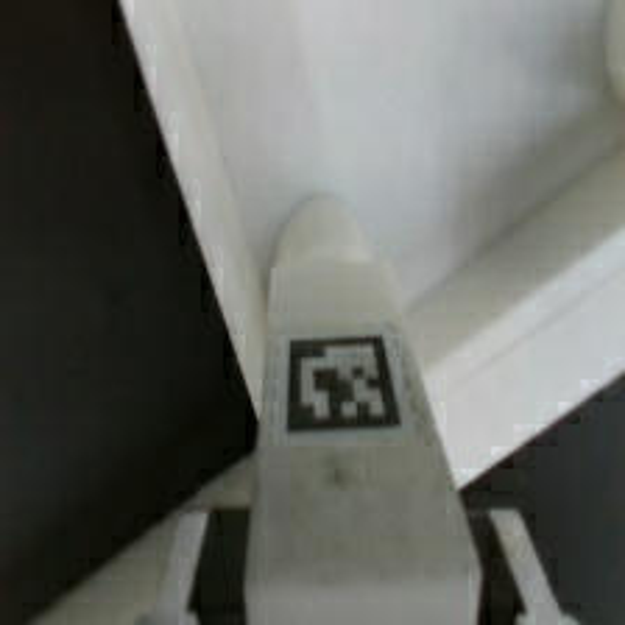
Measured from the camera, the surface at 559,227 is 14cm away.
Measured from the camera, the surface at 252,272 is 14cm away.
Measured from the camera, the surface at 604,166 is 15cm away.
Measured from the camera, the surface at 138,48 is 11cm away.
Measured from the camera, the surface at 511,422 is 14cm away.
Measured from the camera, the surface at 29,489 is 16cm away.
